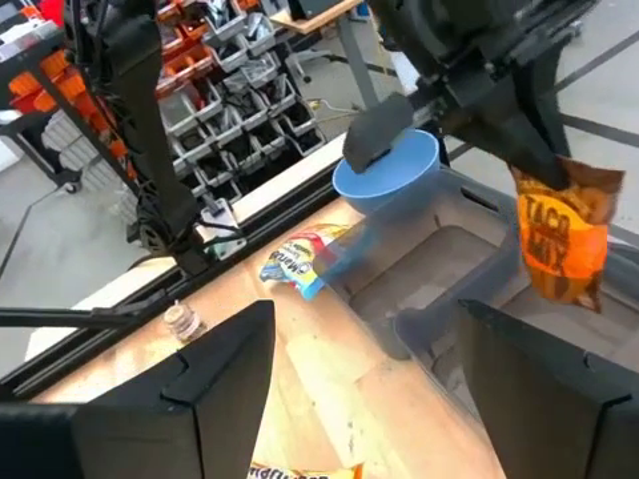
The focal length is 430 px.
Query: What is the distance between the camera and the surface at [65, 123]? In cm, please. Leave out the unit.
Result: 228
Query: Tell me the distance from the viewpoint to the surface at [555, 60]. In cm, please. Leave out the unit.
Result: 23
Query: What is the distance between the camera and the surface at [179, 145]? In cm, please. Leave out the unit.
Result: 212
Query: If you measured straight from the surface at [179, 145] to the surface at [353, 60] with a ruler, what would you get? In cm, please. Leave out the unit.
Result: 115
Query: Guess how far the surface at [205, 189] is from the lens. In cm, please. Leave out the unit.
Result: 223
